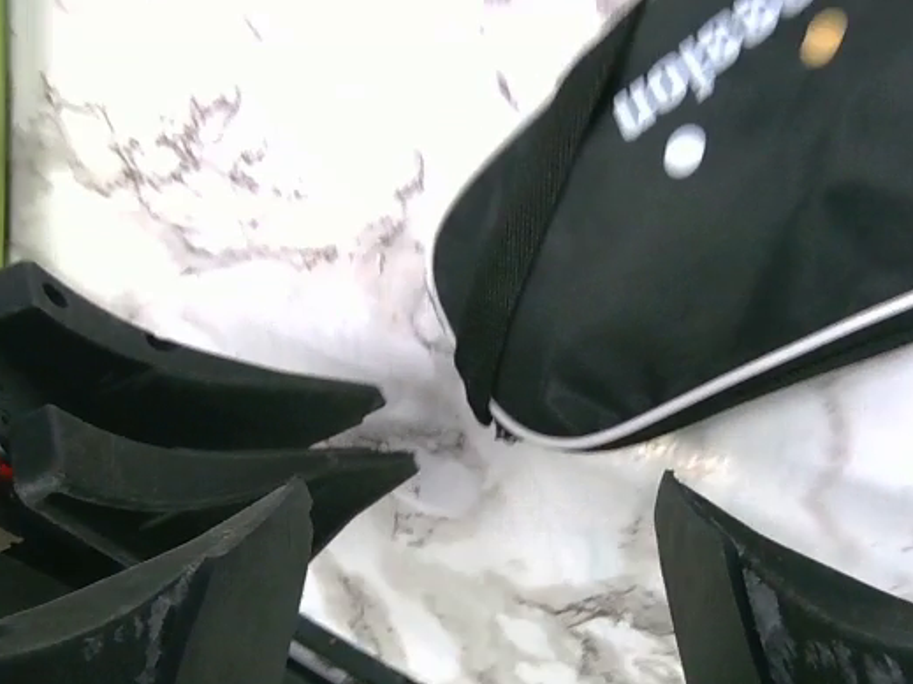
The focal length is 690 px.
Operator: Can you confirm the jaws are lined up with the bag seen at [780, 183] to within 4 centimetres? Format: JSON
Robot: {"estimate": false}
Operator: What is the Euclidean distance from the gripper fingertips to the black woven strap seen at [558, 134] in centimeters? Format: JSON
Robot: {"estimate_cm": 11.3}
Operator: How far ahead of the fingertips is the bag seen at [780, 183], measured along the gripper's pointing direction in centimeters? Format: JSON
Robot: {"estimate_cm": 6.9}
